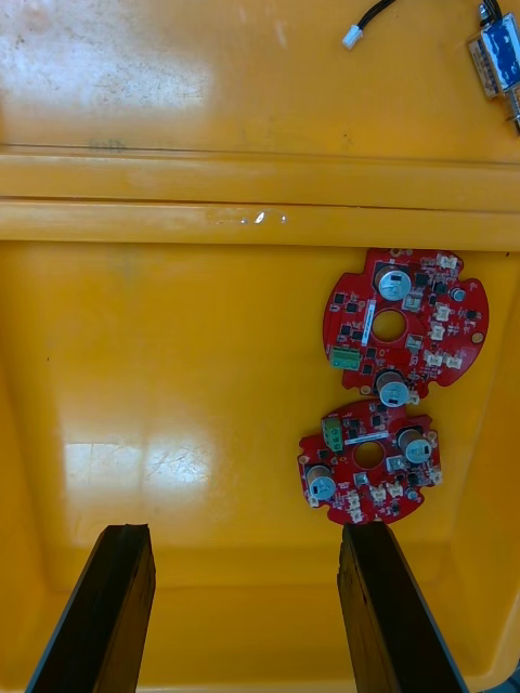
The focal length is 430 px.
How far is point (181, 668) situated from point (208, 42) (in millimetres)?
369

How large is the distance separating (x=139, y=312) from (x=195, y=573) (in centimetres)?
20.9

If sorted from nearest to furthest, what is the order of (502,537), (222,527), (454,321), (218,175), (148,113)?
(218,175) < (148,113) < (454,321) < (502,537) < (222,527)

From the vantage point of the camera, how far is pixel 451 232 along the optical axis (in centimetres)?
16.8

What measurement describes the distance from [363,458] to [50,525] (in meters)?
0.224

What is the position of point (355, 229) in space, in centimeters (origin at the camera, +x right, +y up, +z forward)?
(4.2, 4.2, 16.6)

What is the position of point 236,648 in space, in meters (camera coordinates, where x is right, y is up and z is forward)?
(-0.009, -0.216, 0.291)

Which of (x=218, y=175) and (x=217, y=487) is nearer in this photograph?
(x=218, y=175)

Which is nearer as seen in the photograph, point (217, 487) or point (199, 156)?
point (199, 156)

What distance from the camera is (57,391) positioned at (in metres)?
0.261

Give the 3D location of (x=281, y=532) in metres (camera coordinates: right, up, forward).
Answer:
(0.023, -0.142, 0.308)

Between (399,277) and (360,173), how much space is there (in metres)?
0.077

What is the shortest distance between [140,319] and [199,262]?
4.8 cm

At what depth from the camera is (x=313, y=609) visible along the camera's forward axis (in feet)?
1.035

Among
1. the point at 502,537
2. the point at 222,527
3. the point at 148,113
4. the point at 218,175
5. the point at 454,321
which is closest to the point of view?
the point at 218,175

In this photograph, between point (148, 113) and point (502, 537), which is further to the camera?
point (502, 537)

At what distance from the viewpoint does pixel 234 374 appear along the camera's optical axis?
0.260 m

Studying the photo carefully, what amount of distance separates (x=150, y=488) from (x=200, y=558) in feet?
0.239

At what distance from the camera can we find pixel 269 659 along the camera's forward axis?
0.935 ft

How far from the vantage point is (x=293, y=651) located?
0.951ft

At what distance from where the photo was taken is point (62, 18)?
191mm

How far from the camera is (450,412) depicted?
0.903 ft

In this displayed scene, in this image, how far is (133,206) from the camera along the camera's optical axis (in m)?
0.160
